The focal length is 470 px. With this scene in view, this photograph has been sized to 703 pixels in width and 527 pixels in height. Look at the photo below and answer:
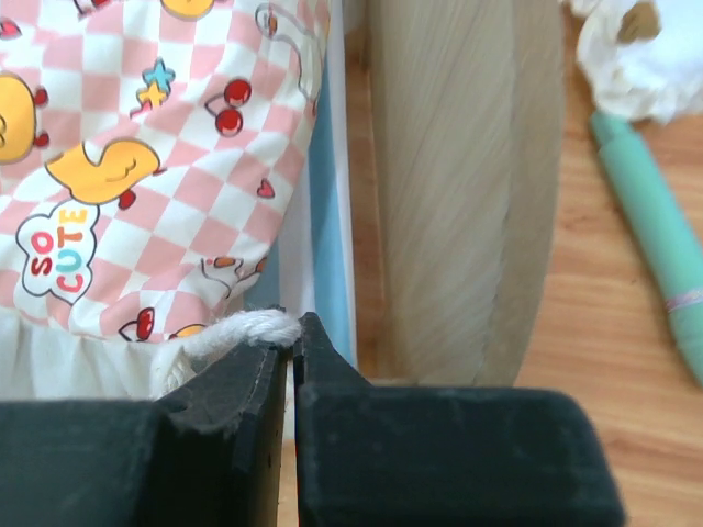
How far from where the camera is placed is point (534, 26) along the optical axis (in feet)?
0.432

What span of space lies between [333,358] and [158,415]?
66 millimetres

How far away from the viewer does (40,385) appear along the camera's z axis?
18.9 cm

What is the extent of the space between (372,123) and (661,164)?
0.815ft

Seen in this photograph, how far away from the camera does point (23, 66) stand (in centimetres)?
20.0

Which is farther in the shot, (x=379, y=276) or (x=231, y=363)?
(x=379, y=276)

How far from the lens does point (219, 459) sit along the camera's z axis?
0.156ft

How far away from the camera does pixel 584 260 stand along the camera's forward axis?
38.5 cm

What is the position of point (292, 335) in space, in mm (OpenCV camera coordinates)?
(-15, 18, 118)

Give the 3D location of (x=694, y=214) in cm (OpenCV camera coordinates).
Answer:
(27.9, -4.0, 40.7)

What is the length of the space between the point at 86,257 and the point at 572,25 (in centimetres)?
47.3

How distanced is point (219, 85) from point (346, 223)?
0.352 ft

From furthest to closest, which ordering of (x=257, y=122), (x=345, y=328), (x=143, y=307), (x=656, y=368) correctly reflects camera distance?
(x=656, y=368)
(x=345, y=328)
(x=257, y=122)
(x=143, y=307)

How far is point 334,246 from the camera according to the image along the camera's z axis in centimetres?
27.4

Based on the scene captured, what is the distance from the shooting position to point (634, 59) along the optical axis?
401 millimetres

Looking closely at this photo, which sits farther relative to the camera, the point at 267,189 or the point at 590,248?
the point at 590,248

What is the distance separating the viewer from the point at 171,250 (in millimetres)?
201
